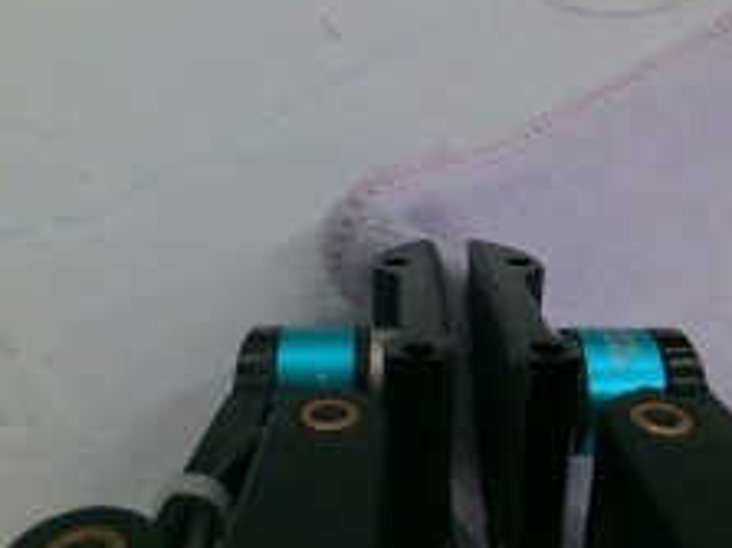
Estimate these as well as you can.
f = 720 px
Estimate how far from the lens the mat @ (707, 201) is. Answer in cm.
The estimated depth of the mat @ (707, 201) from the camera is 13.2 centimeters.
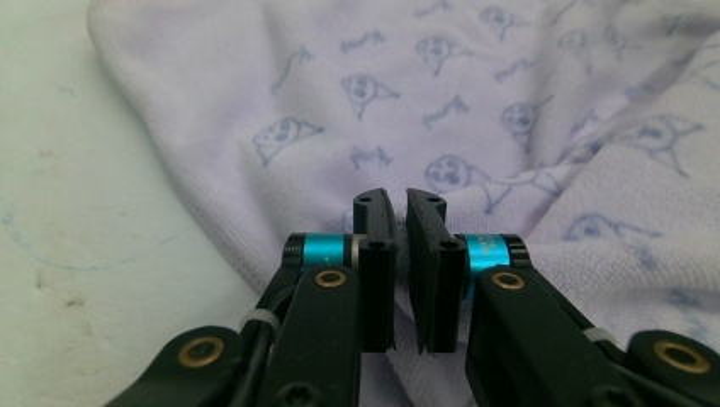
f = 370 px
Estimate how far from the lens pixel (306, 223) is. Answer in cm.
The estimated depth of pixel (306, 223) from the camera is 12.2 centimeters.
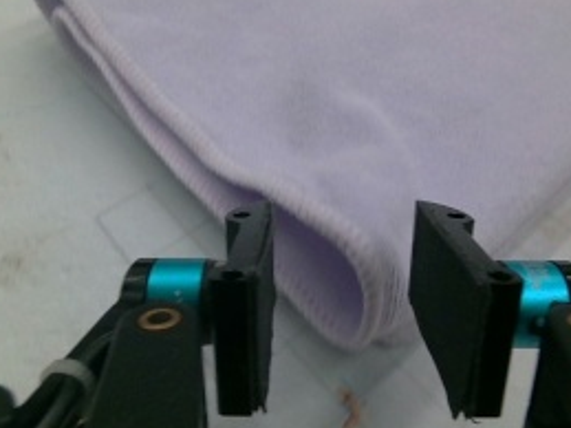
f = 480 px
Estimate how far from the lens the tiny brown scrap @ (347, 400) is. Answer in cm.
The estimated depth of the tiny brown scrap @ (347, 400) from the camera is 12.6 centimeters.
